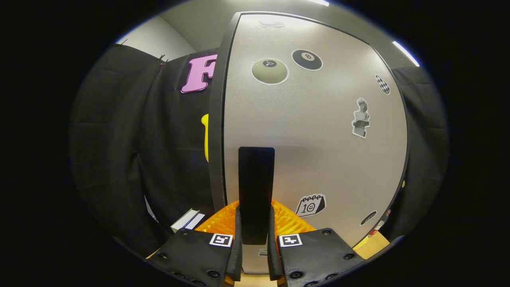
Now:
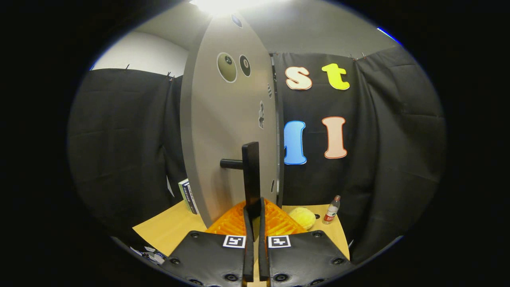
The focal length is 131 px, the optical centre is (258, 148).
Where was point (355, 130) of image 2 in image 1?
hidden
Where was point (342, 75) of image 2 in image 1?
hidden
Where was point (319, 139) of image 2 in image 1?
hidden
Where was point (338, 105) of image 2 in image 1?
hidden
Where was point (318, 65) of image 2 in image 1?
hidden
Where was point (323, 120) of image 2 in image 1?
hidden
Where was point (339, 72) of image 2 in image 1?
hidden
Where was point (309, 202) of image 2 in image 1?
hidden
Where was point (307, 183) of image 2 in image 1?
hidden
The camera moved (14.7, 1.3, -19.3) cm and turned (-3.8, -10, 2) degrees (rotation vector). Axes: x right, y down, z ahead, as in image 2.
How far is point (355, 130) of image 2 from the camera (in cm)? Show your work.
Same point in image 1: hidden, so can't triangulate
Estimated depth ≈ 74.7 cm
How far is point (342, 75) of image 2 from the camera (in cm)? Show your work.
Same point in image 1: hidden, so can't triangulate
Estimated depth ≈ 71.5 cm
